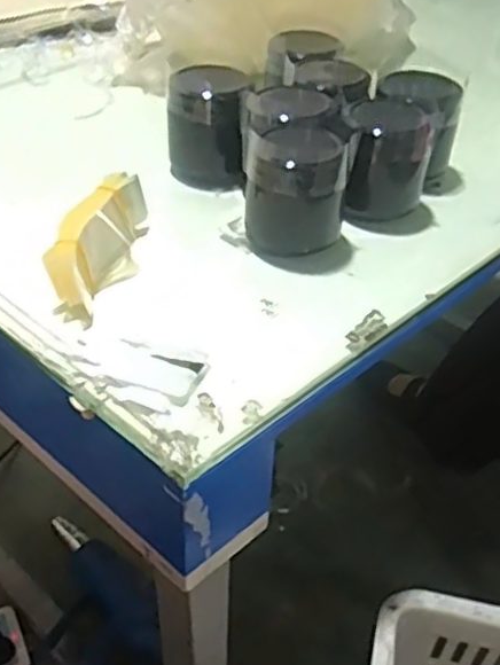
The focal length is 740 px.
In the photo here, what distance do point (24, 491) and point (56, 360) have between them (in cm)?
76.4

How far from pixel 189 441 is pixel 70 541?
2.188 ft

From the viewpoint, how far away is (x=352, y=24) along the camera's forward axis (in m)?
0.744

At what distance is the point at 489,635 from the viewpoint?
58.7cm

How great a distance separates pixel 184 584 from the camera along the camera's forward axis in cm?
42.1

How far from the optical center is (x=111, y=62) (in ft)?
2.378

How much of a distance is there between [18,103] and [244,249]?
33.1 centimetres

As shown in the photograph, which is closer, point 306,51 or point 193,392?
point 193,392

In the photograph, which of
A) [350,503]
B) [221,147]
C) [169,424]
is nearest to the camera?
[169,424]

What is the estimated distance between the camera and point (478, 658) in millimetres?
617

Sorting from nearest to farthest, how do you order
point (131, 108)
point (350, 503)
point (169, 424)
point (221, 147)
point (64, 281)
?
point (169, 424) → point (64, 281) → point (221, 147) → point (131, 108) → point (350, 503)

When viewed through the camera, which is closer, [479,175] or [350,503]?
[479,175]

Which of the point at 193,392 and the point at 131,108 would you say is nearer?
the point at 193,392

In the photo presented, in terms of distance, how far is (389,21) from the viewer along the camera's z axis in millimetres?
747

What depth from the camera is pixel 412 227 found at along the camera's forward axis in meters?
0.553

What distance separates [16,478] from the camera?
1.115 meters

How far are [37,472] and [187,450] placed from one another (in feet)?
2.685

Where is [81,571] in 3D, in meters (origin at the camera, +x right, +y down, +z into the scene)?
(-0.217, 0.309, 0.920)

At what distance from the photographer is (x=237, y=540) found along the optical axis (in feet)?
1.465

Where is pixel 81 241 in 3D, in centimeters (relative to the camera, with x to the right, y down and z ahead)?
(-10.7, -5.6, 47.4)

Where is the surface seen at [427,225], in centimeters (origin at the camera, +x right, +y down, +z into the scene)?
(13.1, -7.8, 55.6)

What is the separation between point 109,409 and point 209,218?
0.676 feet

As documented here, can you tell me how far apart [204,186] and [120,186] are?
9.2 cm
